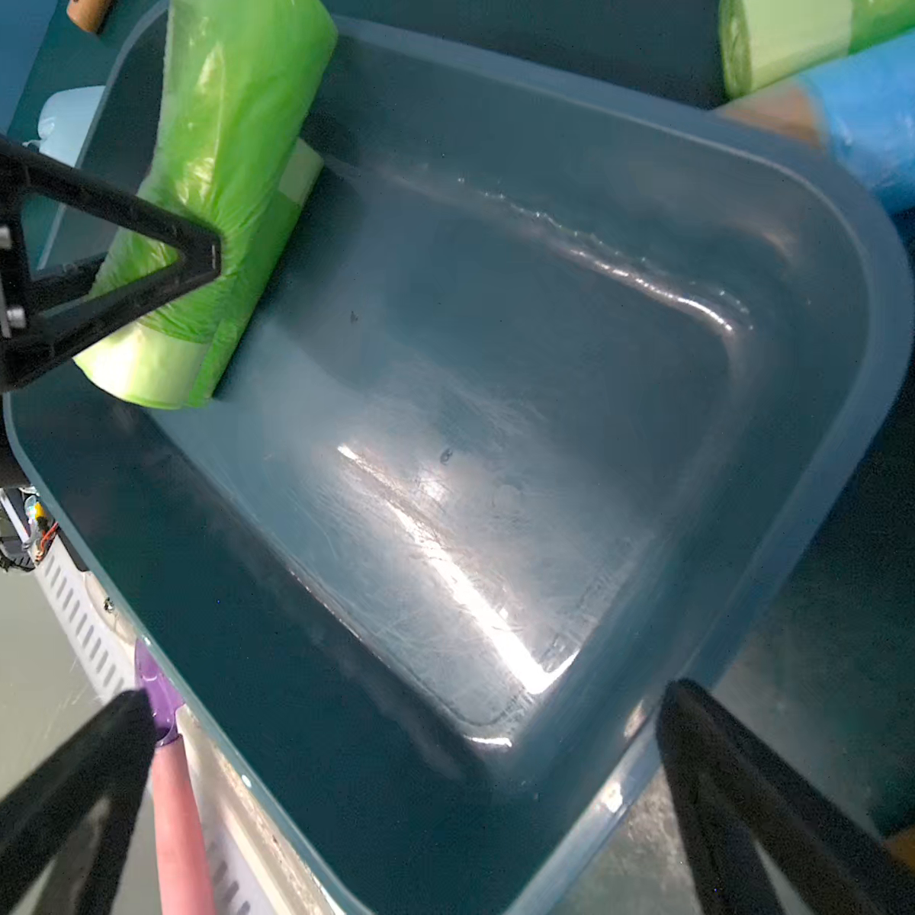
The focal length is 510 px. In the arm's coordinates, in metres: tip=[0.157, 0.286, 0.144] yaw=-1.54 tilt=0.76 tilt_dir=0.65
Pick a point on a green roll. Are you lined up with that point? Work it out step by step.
Green roll: pixel (249, 52)
Spot straight below the gripper: (553, 611)
Error right in the image ~ -0.066 m
Error up in the image ~ 0.174 m
Image right, in the arm's axes = (cos(yaw), sin(yaw)) = (cos(-1.54), sin(-1.54)) = (0.031, -1.000)
Image up, in the arm's axes = (-sin(yaw), cos(yaw)) = (1.000, 0.031)
Move = error right * image right + error up * image up = -0.066 * (0.031, -1.000) + 0.174 * (1.000, 0.031) = (0.172, 0.071) m
New position = tip + move = (0.157, 0.286) + (0.172, 0.071) = (0.329, 0.357) m
Distance to move = sqrt(0.172**2 + 0.071**2) = 0.186 m
Lined up (within 0.02 m)? 0.186 >= 0.02, so no
